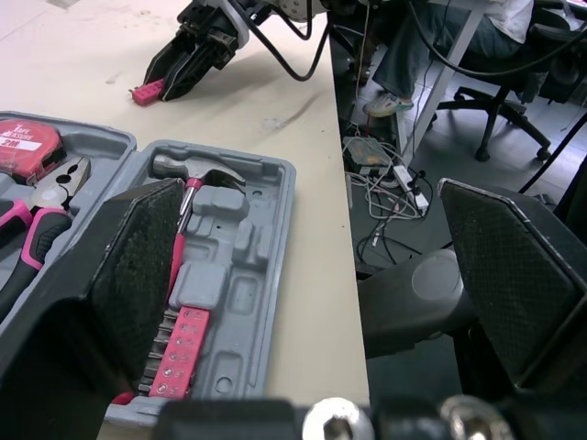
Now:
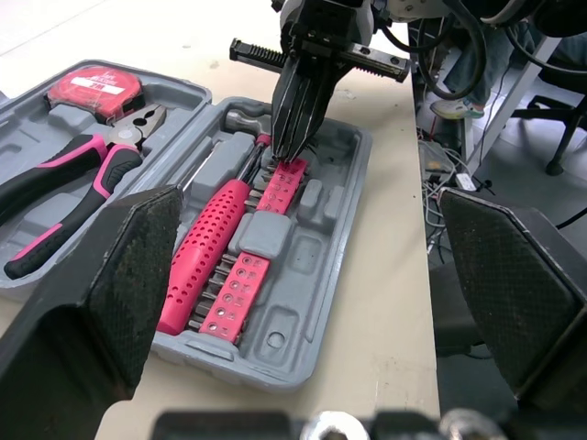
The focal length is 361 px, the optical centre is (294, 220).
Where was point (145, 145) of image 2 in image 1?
[72, 204]
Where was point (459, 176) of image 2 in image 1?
[396, 168]
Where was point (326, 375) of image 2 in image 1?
hidden
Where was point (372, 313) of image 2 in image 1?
[309, 344]
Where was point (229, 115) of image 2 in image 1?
[156, 160]
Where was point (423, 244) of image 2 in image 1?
[352, 268]
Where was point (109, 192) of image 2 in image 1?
[40, 262]
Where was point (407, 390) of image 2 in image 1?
hidden
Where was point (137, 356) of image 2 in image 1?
on the gripper
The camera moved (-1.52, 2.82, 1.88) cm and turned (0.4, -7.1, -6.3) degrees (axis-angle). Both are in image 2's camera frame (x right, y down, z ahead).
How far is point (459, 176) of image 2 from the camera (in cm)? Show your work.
Match in image 1: (396, 168)
Lens distortion: small
With the camera's turn undone = (396, 168) rotated by (-0.4, 7.1, 6.3) degrees = (451, 183)
Parallax in x = 451 − 459 = -8 px, too small to triangulate
Estimated depth ≈ 108.8 cm
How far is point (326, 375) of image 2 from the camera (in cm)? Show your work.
Match in image 1: hidden, so can't triangulate
Estimated depth ≈ 16.8 cm
